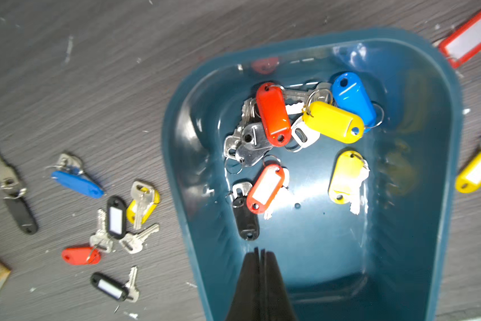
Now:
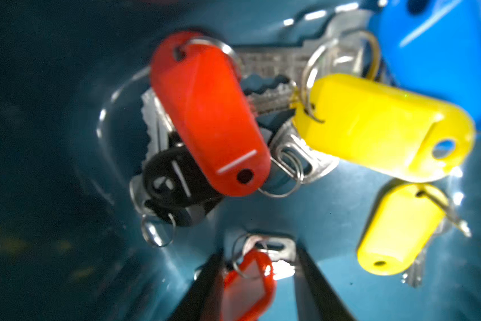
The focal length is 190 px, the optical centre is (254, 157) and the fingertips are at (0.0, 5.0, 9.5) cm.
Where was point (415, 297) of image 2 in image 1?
[356, 222]
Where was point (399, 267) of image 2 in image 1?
[349, 199]
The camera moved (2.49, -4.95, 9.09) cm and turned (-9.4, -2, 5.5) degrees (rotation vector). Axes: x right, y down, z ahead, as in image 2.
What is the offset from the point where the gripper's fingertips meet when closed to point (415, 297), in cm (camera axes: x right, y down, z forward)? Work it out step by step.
In image 1: (356, 222)
Lens distortion: small
Corrected for the turn = (356, 222) rotated by (9.4, 2, -5.5) degrees = (365, 180)
Disparity in y = 180 - 297 = -117 px
Pixels from centre = 180 - 157 = 23 px
Depth = (focal length * move down - pixels from centre * move ahead) / disparity = (190 * (-4.95) - 23 * 9.09) / (-117) = (-940.5 - 209.07) / (-117) = -1149.57 / (-117) = 9.8 cm
Right of the camera: about 8.3 cm
Down from the camera: about 6.8 cm
From the fingertips = (right, down, depth) - fingertips = (8.3, 6.8, 9.8) - (0.0, 5.0, 9.5) = (8.3, 1.8, 0.3) cm
Between the fingers? no
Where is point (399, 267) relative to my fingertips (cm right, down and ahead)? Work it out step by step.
In image 1: (349, 199)
Lens distortion: small
Corrected for the turn = (349, 199) rotated by (9.4, 2, -5.5) degrees = (358, 158)
Disparity in y = 158 - 267 = -109 px
Pixels from centre = 158 - 157 = 1 px
Depth = (focal length * move down - pixels from centre * move ahead) / disparity = (190 * (-4.95) - 1 * 9.09) / (-109) = (-940.5 - 9.09) / (-109) = -949.59 / (-109) = 8.7 cm
Right of the camera: about 6.7 cm
Down from the camera: about 4.8 cm
From the fingertips = (right, down, depth) - fingertips = (6.7, 4.8, 8.7) - (0.0, 5.0, 9.5) = (6.7, -0.2, -0.8) cm
Between the fingers? no
